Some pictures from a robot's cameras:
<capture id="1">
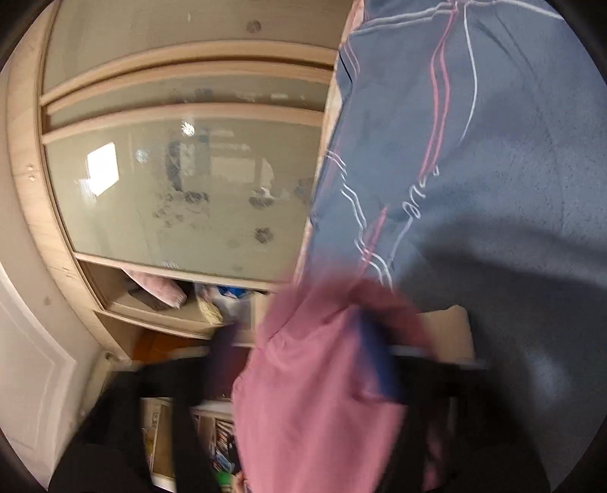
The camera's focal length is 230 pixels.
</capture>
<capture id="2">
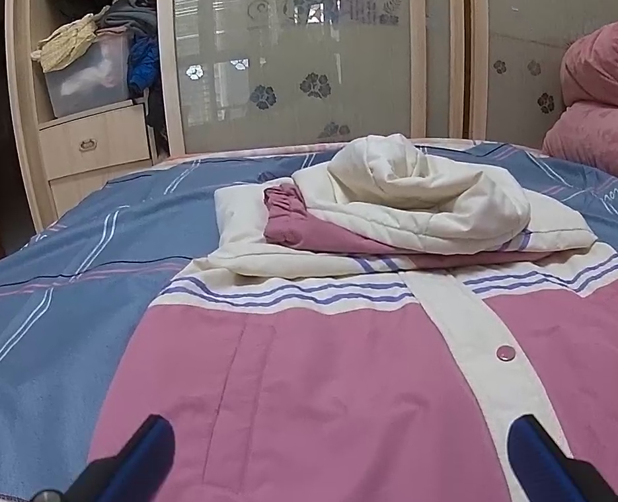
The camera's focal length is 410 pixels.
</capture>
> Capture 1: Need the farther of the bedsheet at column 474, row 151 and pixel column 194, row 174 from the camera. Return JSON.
{"result": "pixel column 194, row 174"}
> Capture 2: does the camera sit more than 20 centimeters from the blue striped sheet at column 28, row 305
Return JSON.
{"result": true}
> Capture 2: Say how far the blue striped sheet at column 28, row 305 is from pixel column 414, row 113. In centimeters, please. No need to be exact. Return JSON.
{"result_cm": 117}
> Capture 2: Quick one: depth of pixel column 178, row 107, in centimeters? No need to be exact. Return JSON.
{"result_cm": 116}
